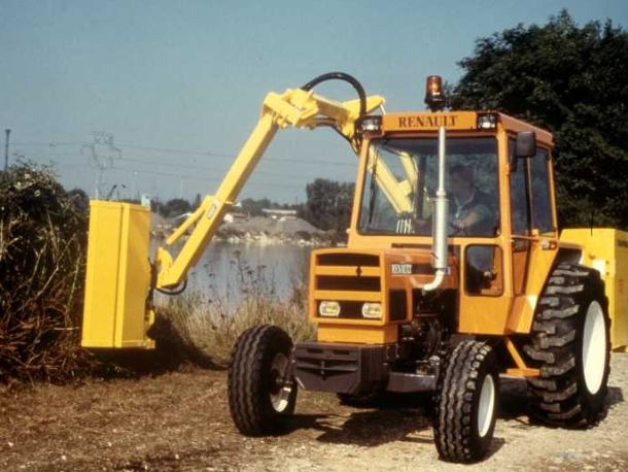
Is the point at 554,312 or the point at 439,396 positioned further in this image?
the point at 554,312

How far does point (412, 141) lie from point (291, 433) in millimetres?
2693

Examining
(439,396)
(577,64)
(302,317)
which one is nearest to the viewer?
(439,396)

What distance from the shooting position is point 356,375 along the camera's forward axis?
6.78m

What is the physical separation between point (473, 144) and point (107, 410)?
12.7 feet

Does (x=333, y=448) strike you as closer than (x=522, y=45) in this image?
Yes

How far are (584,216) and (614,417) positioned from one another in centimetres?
1085

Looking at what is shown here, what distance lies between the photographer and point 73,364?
9.16 metres

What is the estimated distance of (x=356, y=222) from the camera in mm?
8289

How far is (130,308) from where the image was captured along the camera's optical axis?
9.20 meters

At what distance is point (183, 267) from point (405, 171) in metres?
2.95

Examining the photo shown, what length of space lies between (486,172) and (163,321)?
4.68 meters

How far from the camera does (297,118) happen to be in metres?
10.2

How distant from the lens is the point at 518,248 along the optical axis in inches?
313

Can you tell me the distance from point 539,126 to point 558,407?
1315 centimetres

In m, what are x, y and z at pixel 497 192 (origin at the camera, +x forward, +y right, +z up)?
(7.88, 1.52, 0.36)

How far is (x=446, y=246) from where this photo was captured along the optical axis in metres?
7.11

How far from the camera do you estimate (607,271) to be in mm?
9680

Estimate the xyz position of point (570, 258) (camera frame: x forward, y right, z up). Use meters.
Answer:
(9.20, 2.48, -0.21)

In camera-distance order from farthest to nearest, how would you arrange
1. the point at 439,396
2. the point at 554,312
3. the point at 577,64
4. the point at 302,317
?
the point at 577,64 > the point at 302,317 > the point at 554,312 > the point at 439,396

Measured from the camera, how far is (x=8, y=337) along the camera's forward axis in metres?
8.72

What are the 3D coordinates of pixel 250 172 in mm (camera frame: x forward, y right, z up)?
(10539, -699, 699)

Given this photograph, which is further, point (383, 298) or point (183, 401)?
point (183, 401)
